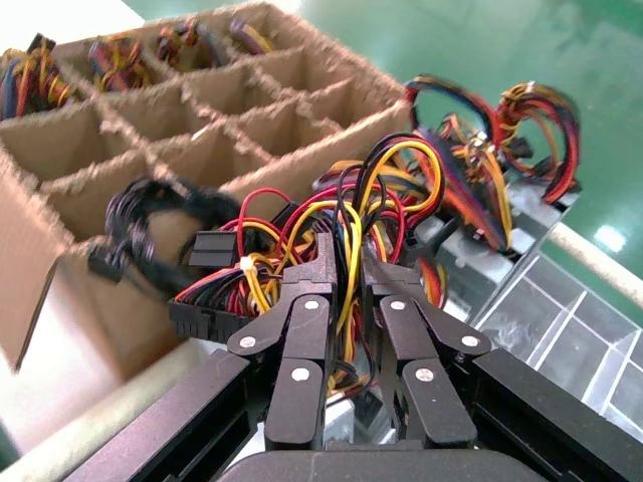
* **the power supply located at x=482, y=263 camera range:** 41 cm
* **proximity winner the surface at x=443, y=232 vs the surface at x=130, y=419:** the surface at x=130, y=419
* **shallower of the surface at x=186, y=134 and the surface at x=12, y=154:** the surface at x=12, y=154
